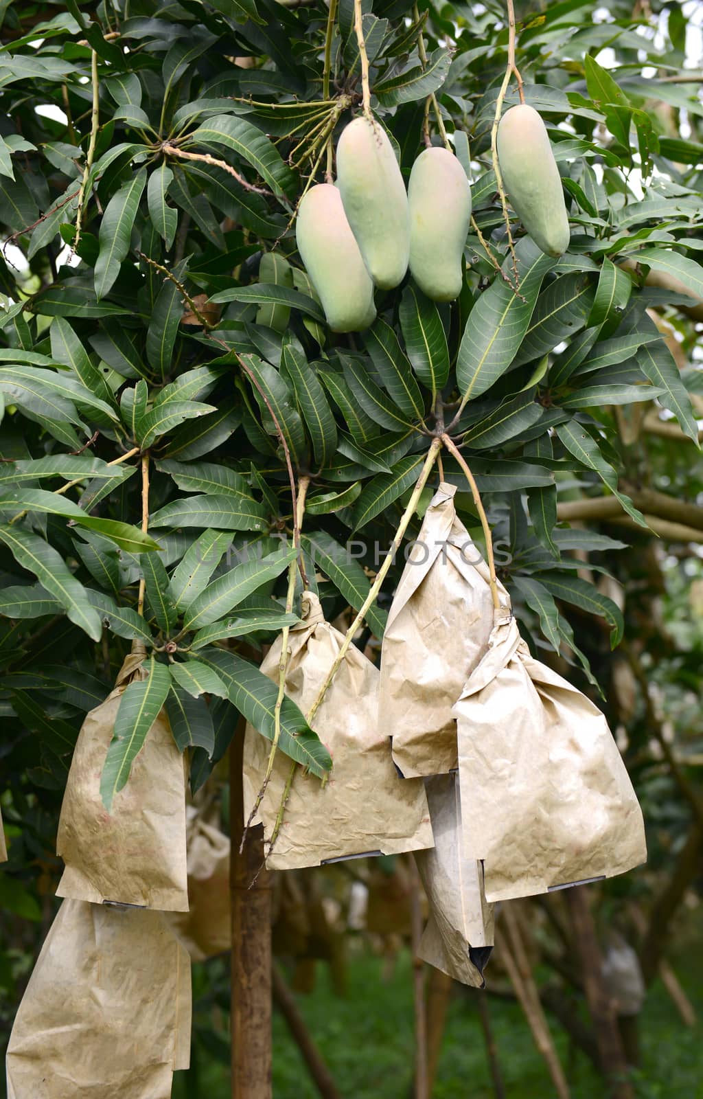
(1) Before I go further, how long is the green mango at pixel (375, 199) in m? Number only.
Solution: 0.14
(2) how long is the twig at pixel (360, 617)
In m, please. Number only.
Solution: 0.37
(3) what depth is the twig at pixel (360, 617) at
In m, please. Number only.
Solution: 1.24
